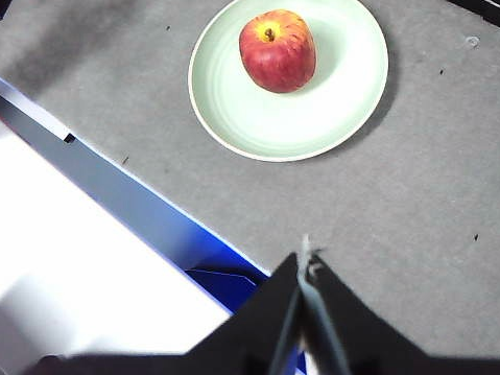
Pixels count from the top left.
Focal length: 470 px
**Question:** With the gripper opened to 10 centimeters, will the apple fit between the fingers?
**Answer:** yes

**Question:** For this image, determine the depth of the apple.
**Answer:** 41.7 centimeters

